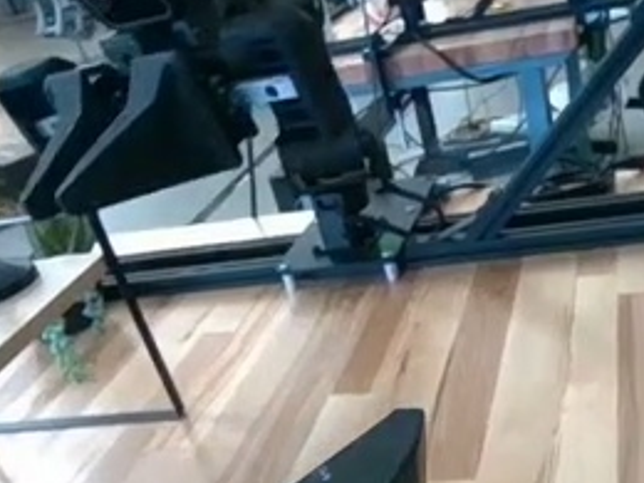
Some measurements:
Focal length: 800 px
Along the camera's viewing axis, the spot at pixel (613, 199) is 0.789 meters out.
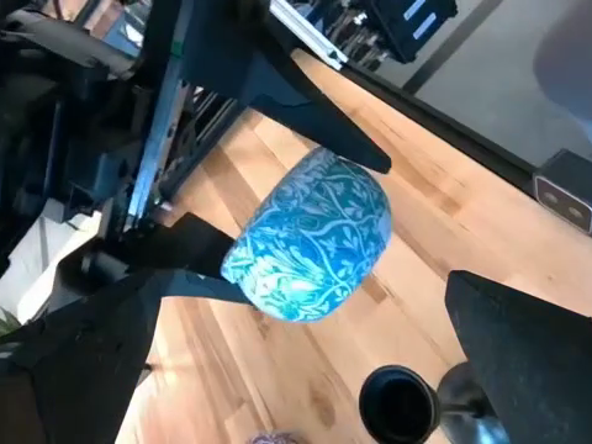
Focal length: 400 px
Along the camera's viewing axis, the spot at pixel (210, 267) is 0.163 meters out.
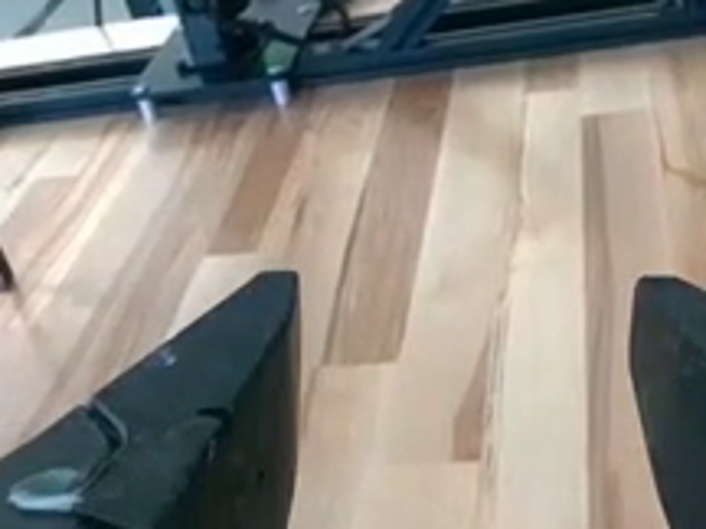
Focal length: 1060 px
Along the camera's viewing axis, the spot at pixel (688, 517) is 0.094 meters out.
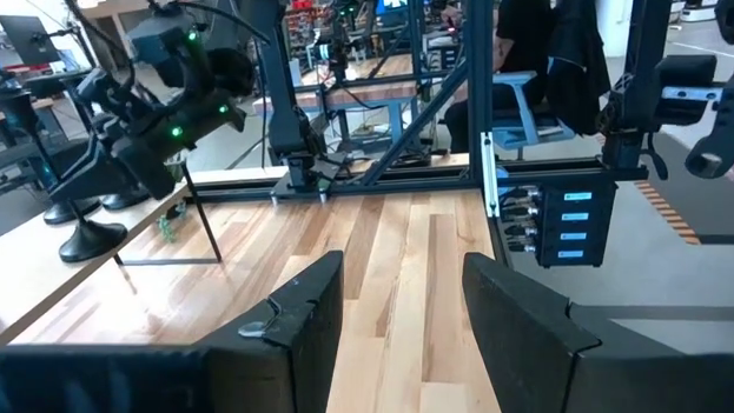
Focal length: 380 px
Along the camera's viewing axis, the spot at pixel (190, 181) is 0.588 meters out.
